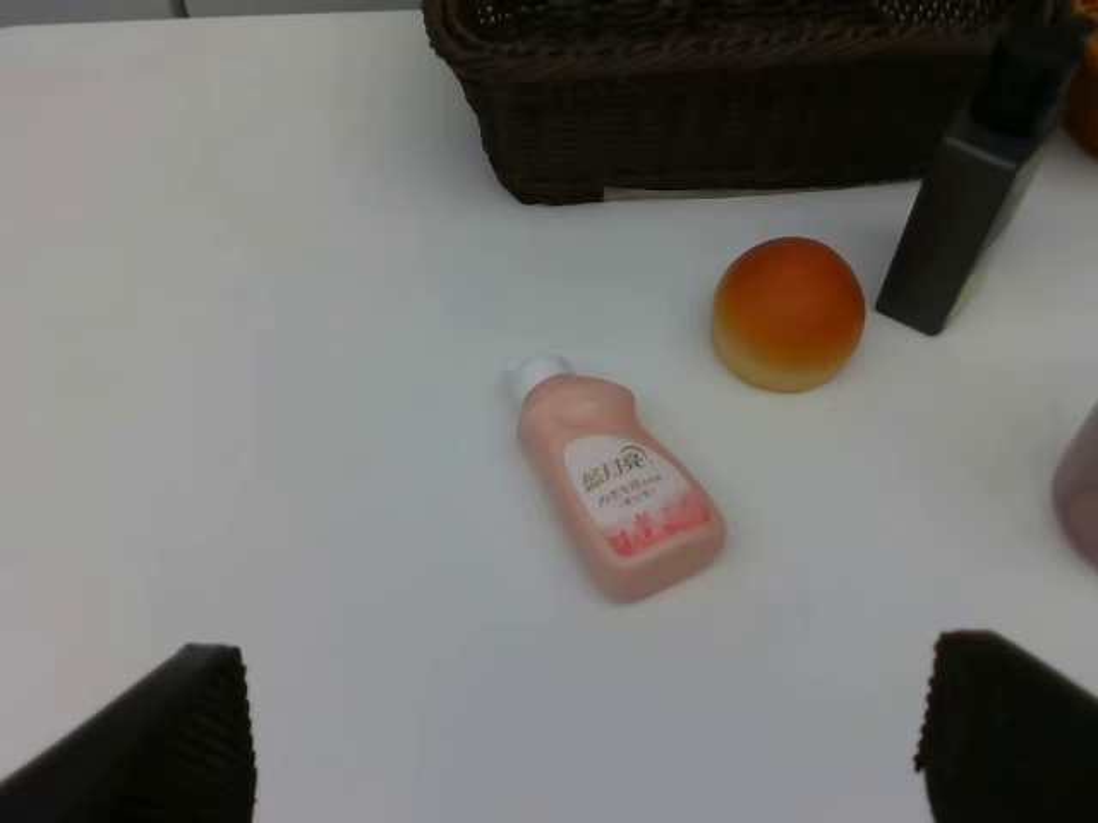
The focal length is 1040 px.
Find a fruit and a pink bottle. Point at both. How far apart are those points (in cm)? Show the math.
Fruit: at (788, 312), depth ≈ 44.8 cm
Pink bottle: at (618, 498), depth ≈ 40.8 cm
Difference in the image plane ≈ 10.7 cm
Depth difference = 44.8 - 40.8 = 4.0 cm
Total distance = sqrt(difference in the image plane^2 + depth difference^2) = sqrt(10.7^2 + 4.0^2) = 11.4 cm
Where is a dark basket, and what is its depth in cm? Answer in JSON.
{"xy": [721, 120], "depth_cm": 51.0}
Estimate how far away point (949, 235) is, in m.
0.447
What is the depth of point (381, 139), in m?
0.575
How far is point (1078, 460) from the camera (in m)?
0.419
